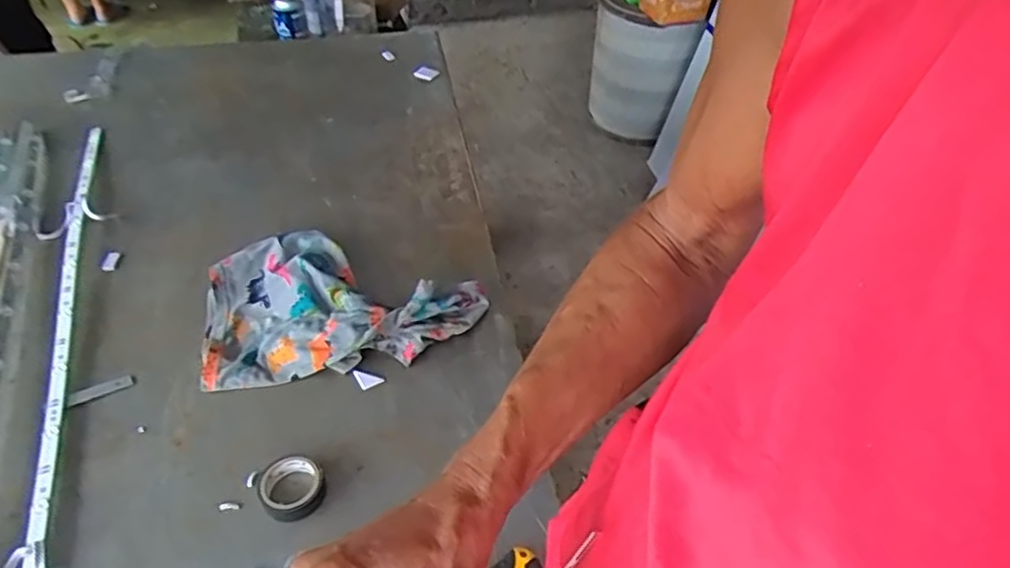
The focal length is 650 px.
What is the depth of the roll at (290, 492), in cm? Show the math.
Edge pixels: (255, 485), (326, 485)
Real size ≈ 6.0 cm
Apparent size = 326 - 255 = 71 px
Depth = focal length · real size / apparent size = 650 · 6.0 / 71 = 54.9 cm
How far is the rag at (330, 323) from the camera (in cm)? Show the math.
Edge pixels: (202, 342), (489, 300)
Real size ≈ 31.7 cm
Apparent size = √((489 - 202)² + (342 - 300)²) = 290 px
Depth = focal length · real size / apparent size = 650 · 31.7 / 290 = 71.1 cm
